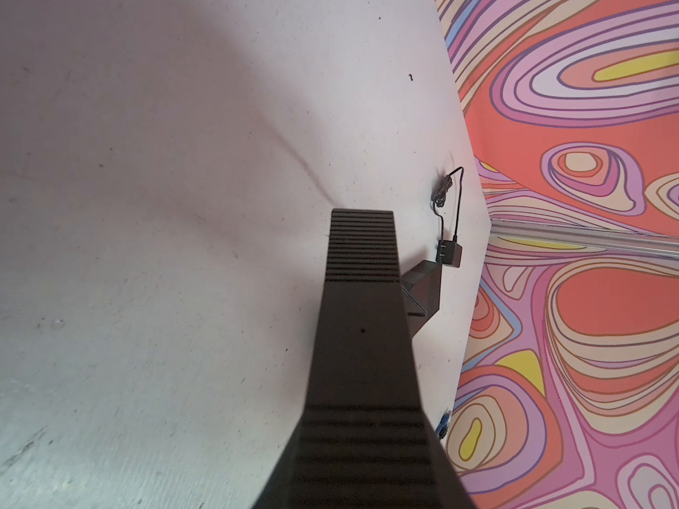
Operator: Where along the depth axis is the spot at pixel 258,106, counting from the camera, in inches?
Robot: 7 inches
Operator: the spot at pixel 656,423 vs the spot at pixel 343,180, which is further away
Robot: the spot at pixel 656,423
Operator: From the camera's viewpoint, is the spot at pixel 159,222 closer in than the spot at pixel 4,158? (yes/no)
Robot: no
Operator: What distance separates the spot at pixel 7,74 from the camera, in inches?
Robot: 4 inches
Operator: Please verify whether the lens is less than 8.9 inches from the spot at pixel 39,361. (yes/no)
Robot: yes
